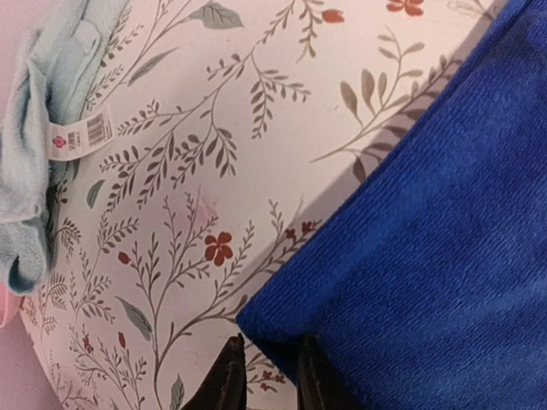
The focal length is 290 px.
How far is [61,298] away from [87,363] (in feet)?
0.174

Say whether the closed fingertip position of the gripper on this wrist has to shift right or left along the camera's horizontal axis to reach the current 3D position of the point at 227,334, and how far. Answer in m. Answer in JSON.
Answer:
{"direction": "left", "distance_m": 0.018}

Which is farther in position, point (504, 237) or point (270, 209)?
point (270, 209)

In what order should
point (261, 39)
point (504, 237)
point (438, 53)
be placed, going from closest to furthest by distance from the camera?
point (504, 237) < point (438, 53) < point (261, 39)

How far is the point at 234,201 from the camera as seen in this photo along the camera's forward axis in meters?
0.115

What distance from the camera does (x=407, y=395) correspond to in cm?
7.3

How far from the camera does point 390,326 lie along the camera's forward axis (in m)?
0.079

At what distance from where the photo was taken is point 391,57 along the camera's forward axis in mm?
93

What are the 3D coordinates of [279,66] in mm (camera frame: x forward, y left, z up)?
(111, -4, 55)

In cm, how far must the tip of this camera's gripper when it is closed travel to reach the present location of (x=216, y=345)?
3.4

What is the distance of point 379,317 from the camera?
81mm

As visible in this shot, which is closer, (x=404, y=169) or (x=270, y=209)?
(x=404, y=169)

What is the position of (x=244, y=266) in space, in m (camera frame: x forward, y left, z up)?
(0.112, 0.011, -0.026)

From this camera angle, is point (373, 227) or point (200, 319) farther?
point (200, 319)

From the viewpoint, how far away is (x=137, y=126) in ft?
0.470

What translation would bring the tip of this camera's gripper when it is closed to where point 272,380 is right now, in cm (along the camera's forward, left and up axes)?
(1.0, 0.0, -2.1)

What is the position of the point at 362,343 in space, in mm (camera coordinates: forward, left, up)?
(82, -29, -46)

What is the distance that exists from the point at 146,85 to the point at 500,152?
6.48 inches

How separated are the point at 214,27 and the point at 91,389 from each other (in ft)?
0.832

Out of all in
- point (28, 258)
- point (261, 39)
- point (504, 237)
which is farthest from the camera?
point (28, 258)

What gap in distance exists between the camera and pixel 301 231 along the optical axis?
10.3cm

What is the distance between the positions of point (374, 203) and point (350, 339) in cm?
4.4

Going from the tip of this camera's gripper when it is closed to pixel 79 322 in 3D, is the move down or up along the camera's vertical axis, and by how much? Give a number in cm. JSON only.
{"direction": "down", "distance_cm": 3.3}

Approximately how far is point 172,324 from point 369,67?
14.0cm

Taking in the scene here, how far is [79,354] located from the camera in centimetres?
16.3

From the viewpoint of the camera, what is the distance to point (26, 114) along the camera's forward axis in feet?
0.483
